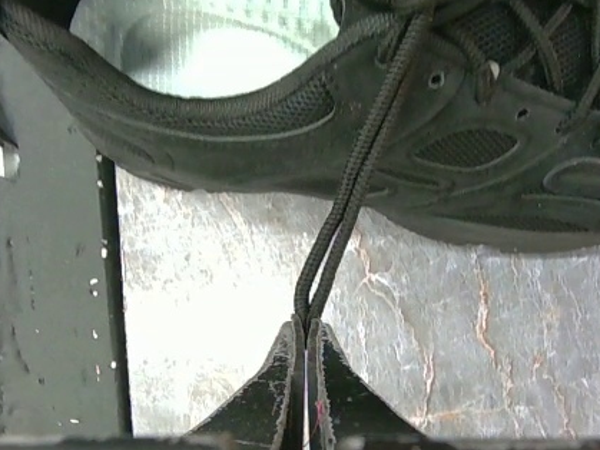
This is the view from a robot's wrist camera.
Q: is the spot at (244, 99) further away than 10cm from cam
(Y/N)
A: Y
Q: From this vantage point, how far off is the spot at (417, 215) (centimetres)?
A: 21.1cm
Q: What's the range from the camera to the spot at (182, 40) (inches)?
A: 8.1in
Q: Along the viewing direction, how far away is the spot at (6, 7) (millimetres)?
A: 149mm
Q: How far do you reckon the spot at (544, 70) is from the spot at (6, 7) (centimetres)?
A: 14.6cm
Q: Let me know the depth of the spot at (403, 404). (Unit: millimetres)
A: 250mm
